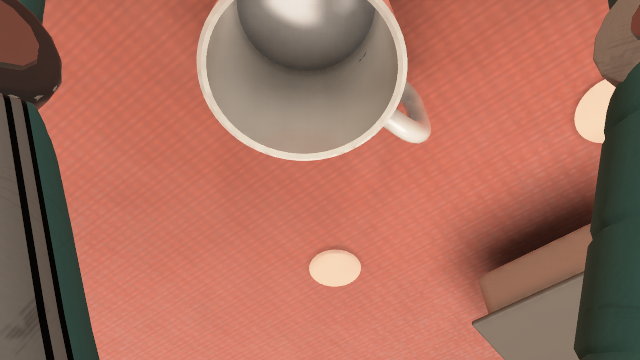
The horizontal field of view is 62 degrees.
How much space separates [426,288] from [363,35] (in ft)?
0.750

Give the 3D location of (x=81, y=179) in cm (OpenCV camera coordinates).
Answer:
(-16.9, 0.0, 38.1)

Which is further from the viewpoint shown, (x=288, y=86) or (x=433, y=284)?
(x=433, y=284)

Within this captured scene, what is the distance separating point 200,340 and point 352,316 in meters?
0.140

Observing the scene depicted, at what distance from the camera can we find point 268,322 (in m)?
0.472

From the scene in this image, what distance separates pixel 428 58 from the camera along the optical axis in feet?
1.075

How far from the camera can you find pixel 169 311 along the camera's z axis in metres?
0.463

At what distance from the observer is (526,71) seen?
0.333m

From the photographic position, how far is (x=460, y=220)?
40.4cm

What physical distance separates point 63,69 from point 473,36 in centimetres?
25.0

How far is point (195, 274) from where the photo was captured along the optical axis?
0.437 m

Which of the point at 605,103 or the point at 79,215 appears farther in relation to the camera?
the point at 79,215

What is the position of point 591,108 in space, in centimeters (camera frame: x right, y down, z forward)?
(17.5, -4.6, 34.6)

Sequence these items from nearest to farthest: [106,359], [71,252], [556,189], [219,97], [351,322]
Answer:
[71,252]
[219,97]
[556,189]
[351,322]
[106,359]

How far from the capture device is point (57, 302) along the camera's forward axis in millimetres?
48

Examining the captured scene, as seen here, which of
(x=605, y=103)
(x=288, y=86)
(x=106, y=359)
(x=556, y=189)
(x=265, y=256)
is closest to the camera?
(x=288, y=86)

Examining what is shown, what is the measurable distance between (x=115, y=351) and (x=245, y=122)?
1.112 feet

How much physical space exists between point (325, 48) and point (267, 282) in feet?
0.688

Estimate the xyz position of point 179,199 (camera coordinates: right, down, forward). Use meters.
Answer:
(-0.102, 0.014, 0.391)

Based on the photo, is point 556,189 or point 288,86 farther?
point 556,189

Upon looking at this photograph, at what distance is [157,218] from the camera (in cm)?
40.2

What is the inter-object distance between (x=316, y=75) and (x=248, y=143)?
8.9 cm

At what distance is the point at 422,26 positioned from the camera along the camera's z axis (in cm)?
31.6
